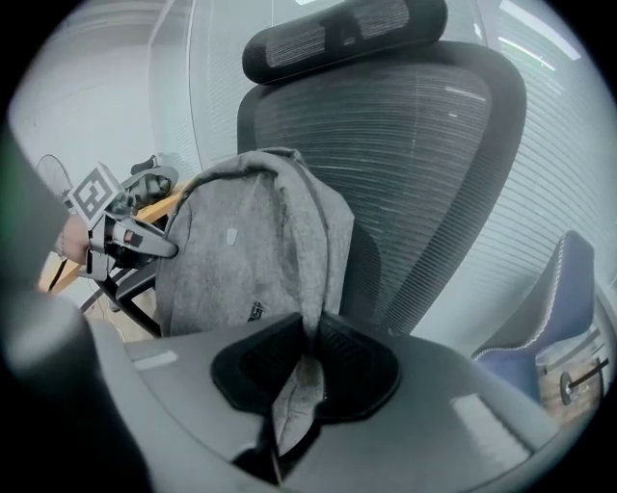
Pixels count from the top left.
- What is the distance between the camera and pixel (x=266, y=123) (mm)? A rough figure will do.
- 264 millimeters
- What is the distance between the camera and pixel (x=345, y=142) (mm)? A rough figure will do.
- 204 millimeters
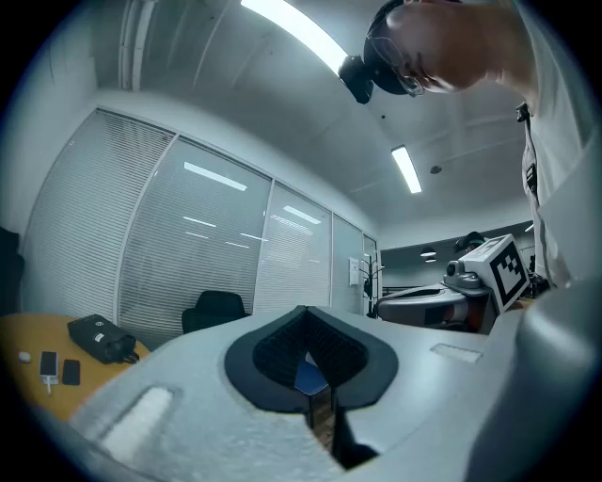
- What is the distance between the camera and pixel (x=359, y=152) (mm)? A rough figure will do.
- 2041 millimeters
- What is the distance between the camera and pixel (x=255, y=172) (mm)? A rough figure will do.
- 1379 millimeters
